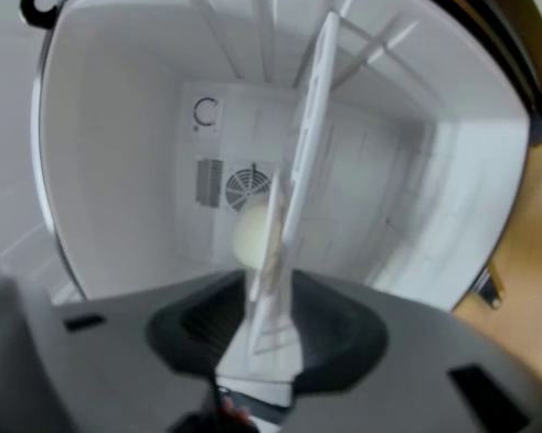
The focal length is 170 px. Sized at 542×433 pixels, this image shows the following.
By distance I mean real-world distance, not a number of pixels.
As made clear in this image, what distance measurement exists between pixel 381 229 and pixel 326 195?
11.9 centimetres

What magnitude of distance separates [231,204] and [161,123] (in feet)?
0.548

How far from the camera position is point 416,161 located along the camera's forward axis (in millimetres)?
191

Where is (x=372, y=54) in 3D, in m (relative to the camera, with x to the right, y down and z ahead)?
(0.078, -0.117, 0.077)

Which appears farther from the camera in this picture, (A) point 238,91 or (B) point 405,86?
(A) point 238,91

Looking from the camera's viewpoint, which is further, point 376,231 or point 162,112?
point 376,231

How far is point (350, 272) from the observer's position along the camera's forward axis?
33.3 cm

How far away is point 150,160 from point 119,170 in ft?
0.179

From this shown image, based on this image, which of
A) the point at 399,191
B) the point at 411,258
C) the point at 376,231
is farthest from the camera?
the point at 376,231

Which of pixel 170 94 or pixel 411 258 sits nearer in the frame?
pixel 170 94

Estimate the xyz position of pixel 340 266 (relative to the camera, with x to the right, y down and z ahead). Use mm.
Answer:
(143, 105, 331)

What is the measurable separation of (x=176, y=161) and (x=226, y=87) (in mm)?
147

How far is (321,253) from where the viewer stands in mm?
318

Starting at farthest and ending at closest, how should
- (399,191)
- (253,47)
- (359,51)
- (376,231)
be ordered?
(376,231)
(399,191)
(253,47)
(359,51)

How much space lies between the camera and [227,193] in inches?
10.71

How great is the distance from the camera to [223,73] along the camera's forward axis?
16.1 centimetres

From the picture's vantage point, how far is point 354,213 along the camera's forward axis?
0.918 feet

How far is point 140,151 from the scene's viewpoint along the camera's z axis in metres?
0.156

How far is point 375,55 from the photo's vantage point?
7.7cm

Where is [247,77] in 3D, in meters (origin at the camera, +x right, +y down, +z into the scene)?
(-0.030, -0.181, 0.171)

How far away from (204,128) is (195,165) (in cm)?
6.4

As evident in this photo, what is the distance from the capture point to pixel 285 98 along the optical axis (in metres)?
0.208

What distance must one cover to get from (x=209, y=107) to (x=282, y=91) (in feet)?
0.377
